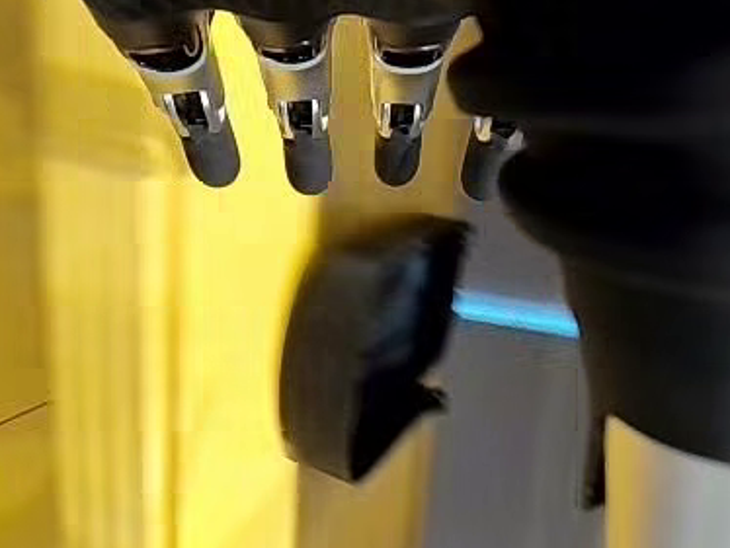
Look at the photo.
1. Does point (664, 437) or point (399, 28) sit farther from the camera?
Point (399, 28), I'd say.
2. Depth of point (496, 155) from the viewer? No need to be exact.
175 mm or so.
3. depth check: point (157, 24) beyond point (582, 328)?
yes
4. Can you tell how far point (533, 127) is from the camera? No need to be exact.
About 63 mm.
